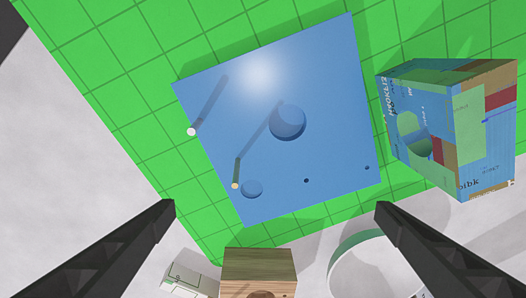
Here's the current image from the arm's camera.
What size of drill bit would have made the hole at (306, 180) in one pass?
Approx. 0.6 centimeters.
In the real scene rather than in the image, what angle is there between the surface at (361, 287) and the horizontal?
Approx. 51 degrees.
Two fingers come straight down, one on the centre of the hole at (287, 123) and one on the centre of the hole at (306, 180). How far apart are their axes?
Approx. 6.9 centimeters.
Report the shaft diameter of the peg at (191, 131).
Approx. 0.7 centimeters.
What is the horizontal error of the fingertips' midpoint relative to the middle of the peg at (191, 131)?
Approx. 5.9 centimeters.
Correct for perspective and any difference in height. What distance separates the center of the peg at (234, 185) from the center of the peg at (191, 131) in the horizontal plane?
Approx. 5.4 centimeters.
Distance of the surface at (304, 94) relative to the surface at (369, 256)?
Approx. 24.9 centimeters.
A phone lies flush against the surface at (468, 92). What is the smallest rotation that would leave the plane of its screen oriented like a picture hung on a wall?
Approx. 90 degrees.
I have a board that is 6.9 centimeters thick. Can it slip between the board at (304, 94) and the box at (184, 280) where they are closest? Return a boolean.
True
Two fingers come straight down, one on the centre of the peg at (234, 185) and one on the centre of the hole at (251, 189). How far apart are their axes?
Approx. 3.9 centimeters.
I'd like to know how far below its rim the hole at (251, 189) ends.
Approx. 0.3 centimeters.
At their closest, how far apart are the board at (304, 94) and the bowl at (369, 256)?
Approx. 5.2 centimeters.
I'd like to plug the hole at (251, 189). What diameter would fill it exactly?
Approx. 2.5 centimeters.
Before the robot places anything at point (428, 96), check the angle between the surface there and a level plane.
Approx. 90 degrees.
